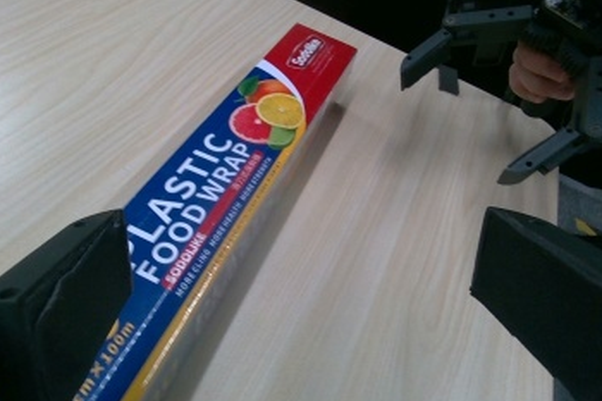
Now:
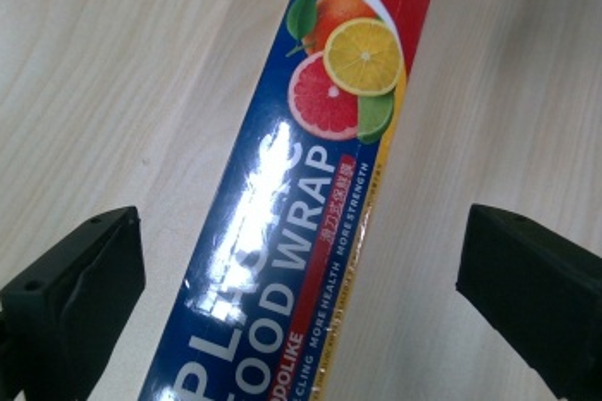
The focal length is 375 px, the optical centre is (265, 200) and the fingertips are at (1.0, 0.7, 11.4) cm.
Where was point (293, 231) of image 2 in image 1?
[214, 181]
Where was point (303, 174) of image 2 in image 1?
[228, 155]
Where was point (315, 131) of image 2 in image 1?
[242, 137]
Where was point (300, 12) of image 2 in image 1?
[247, 85]
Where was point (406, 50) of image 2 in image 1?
[308, 114]
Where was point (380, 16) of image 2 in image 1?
[295, 95]
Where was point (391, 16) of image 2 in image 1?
[301, 96]
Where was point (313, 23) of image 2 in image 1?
[254, 90]
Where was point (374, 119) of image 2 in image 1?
[280, 138]
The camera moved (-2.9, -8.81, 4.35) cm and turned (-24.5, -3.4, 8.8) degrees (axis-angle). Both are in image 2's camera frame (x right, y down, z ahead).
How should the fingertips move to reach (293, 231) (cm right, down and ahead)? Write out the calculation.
Same point in image 1: (214, 181)
Lens distortion: small
With the camera's turn undone = (214, 181) rotated by (24.5, 3.4, -8.8) degrees = (216, 15)
Parallax in y = 15 - 231 = -216 px
Pixels from centre = 15 - 200 = -185 px
Depth = (focal length × move down - pixels from centre × move ahead) / parallax = (375 × (-8.81) - (-185) × 4.35) / (-216) = (-3303.75 - (-804.75)) / (-216) = -2499 / (-216) = 11.6 cm
Right of the camera = (x - centre x) × depth / focal length = (293 - 265) × 11.6 / 375 = 0.9 cm
Down from the camera = (y - centre y) × depth / focal length = (231 - 200) × 11.6 / 375 = 1.0 cm
Offset = (right, down, depth) - fingertips = (0.9, 1.0, 11.6) - (1.0, 0.7, 11.4) = (-0.1, 0.3, 0.2) cm
Would closing now pinch that exact spot? yes
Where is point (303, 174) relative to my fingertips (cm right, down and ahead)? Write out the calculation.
Same point in image 1: (228, 155)
Lens distortion: small
With the camera's turn undone = (228, 155) rotated by (24.5, 3.4, -8.8) degrees = (225, -21)
Parallax in y = -21 - 174 = -195 px
Pixels from centre = -21 - 200 = -221 px
Depth = (focal length × move down - pixels from centre × move ahead) / parallax = (375 × (-8.81) - (-221) × 4.35) / (-195) = (-3303.75 - (-961.35)) / (-195) = -2342.4 / (-195) = 12.0 cm
Right of the camera = (x - centre x) × depth / focal length = (303 - 265) × 12.0 / 375 = 1.2 cm
Down from the camera = (y - centre y) × depth / focal length = (174 - 200) × 12.0 / 375 = -0.8 cm
Offset = (right, down, depth) - fingertips = (1.2, -0.8, 12.0) - (1.0, 0.7, 11.4) = (0.2, -1.5, 0.6) cm
Would closing now pinch that exact spot? maybe
